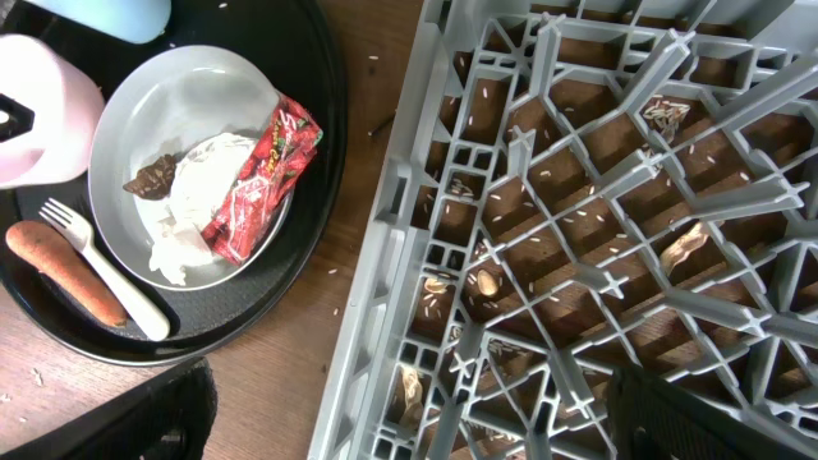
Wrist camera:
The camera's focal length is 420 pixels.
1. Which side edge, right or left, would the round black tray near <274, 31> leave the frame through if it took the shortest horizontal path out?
Left
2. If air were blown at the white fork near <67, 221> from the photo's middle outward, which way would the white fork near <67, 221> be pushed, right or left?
Left
